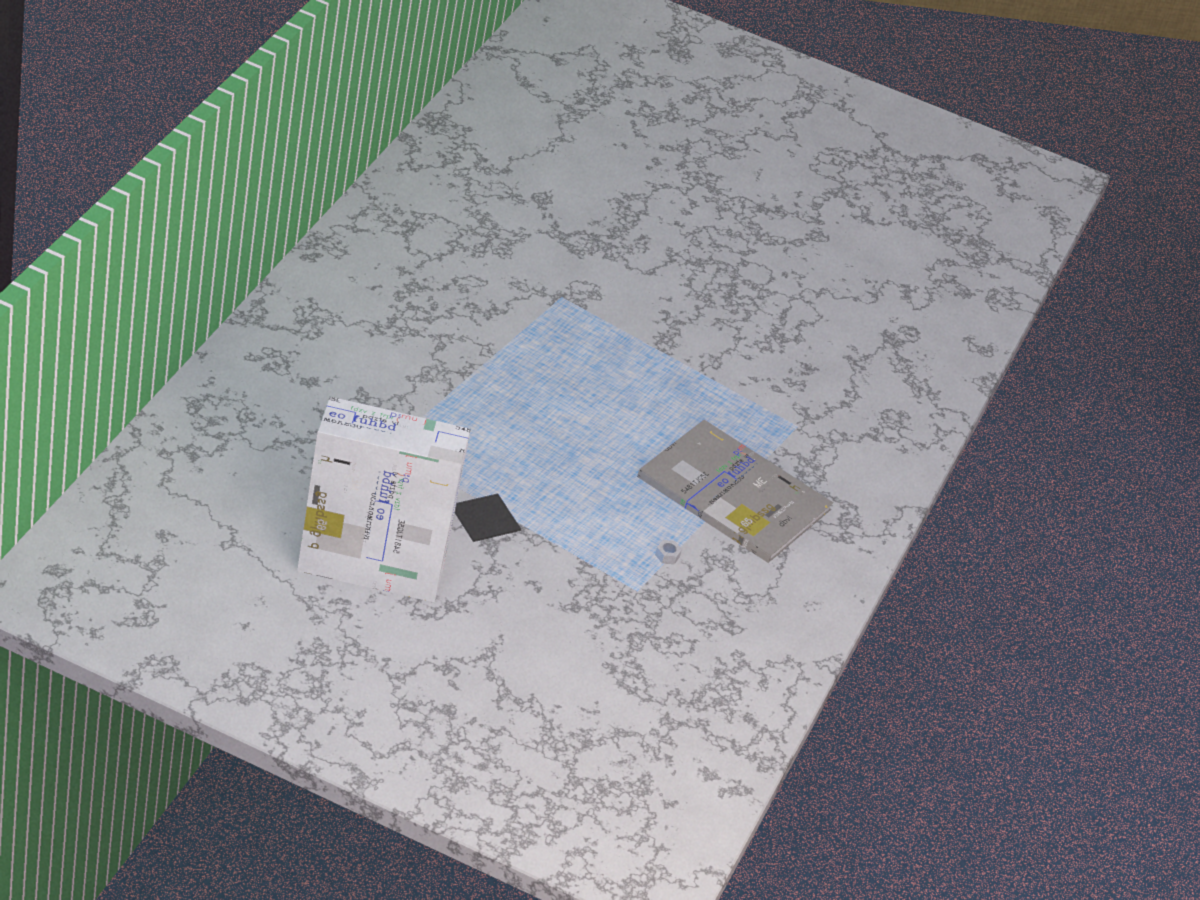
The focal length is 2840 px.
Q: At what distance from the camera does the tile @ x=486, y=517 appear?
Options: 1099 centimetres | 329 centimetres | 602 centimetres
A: 329 centimetres
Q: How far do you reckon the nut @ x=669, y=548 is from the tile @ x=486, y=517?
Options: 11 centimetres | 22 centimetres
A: 22 centimetres
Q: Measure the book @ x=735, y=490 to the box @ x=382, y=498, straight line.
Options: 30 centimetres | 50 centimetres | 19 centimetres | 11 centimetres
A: 50 centimetres
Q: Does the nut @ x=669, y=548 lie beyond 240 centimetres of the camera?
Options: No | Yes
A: Yes
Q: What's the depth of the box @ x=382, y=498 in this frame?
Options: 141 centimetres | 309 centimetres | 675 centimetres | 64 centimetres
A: 309 centimetres
